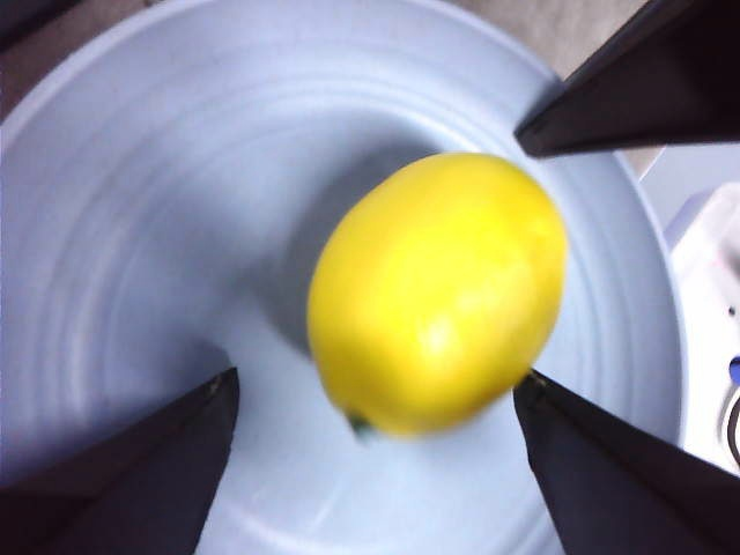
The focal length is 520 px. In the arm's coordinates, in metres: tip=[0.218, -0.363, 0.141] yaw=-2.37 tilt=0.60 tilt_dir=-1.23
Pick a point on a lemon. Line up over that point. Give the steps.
Lemon: at (435, 294)
Where the gripper would land: (378, 384)
Offset right in the image ~ 0.000 m
Offset up in the image ~ 0.018 m
Image right, in the arm's axes = (cos(yaw), sin(yaw)) = (cos(-2.37), sin(-2.37)) = (-0.717, -0.697)
Image up, in the arm's axes = (-sin(yaw), cos(yaw)) = (0.697, -0.717)
Move = offset right * image right + offset up * image up = 0.000 * (-0.717, -0.697) + 0.018 * (0.697, -0.717) = (0.013, -0.013) m
Target = tip + move = (0.218, -0.363) + (0.013, -0.013) = (0.231, -0.376) m
Distance to move = sqrt(0.013**2 + (-0.013)**2) = 0.018 m
Lined up already (within 0.02 m)? 0.018 < 0.02, so yes
